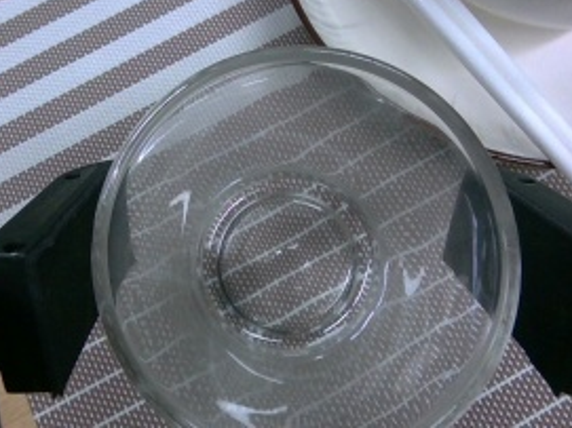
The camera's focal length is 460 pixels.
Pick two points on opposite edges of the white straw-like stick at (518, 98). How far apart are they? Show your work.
True size ≈ 1.0 cm
Edge pixels: (505, 111), (533, 85)
Apparent size = √((533 − 505)² + (111 − 85)²) = 38 px
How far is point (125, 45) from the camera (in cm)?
18.9
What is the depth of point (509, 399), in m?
0.149
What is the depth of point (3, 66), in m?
0.192
